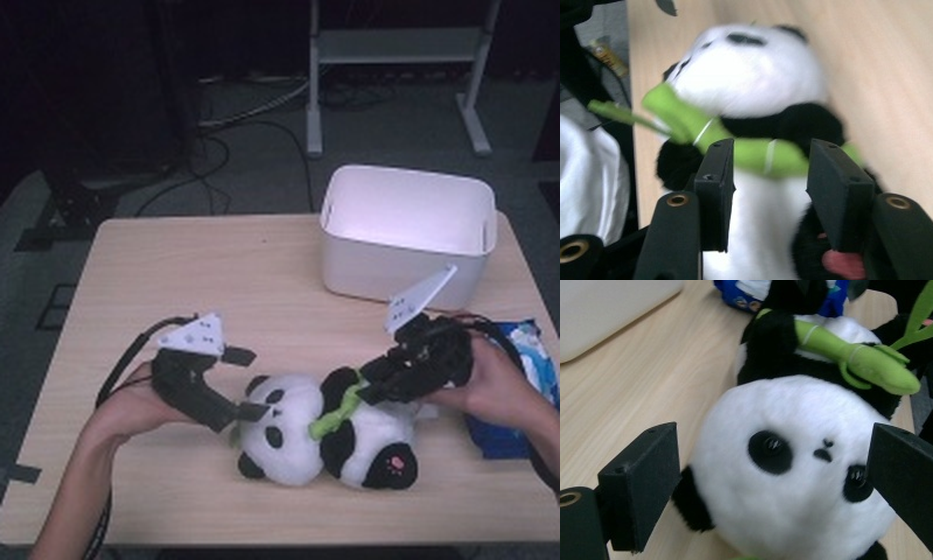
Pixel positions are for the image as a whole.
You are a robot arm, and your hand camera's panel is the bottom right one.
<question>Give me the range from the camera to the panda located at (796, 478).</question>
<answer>0.13 m</answer>
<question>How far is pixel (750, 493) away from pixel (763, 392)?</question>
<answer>0.06 m</answer>
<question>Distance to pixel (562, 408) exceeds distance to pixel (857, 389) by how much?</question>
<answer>0.10 m</answer>
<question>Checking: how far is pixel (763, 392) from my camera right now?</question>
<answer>0.15 m</answer>
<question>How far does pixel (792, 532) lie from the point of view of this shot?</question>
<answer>0.13 m</answer>
